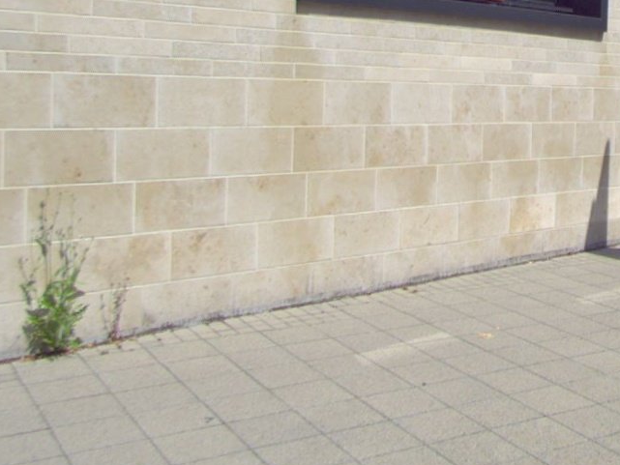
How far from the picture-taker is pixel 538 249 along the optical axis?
285 inches

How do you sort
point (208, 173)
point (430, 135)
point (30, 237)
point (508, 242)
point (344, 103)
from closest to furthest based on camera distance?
1. point (30, 237)
2. point (208, 173)
3. point (344, 103)
4. point (430, 135)
5. point (508, 242)

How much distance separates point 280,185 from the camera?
230 inches

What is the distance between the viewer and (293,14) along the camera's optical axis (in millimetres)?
5731

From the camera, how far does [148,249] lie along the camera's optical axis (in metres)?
5.42

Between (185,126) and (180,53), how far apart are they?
1.26 feet

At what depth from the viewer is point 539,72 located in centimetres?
705

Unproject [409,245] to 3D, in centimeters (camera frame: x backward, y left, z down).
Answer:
(-649, -67, 9)

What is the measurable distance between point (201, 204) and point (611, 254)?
136 inches

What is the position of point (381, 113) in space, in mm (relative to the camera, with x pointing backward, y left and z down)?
(-6194, -458, -731)

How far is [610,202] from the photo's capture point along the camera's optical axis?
7.77 metres

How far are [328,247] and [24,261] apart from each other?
70.3 inches

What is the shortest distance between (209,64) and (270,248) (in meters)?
1.10

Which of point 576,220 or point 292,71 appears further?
point 576,220

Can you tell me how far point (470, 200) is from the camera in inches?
266

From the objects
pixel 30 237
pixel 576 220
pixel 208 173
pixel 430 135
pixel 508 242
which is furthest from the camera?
pixel 576 220

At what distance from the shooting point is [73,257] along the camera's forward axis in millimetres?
5190

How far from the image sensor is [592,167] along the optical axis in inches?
297

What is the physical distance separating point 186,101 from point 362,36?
1.25 m

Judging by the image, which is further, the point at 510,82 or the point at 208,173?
the point at 510,82

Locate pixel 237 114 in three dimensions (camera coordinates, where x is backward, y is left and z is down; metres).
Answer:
(-5.62, 0.40, -0.65)

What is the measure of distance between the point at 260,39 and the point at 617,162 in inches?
141

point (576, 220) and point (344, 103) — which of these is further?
point (576, 220)
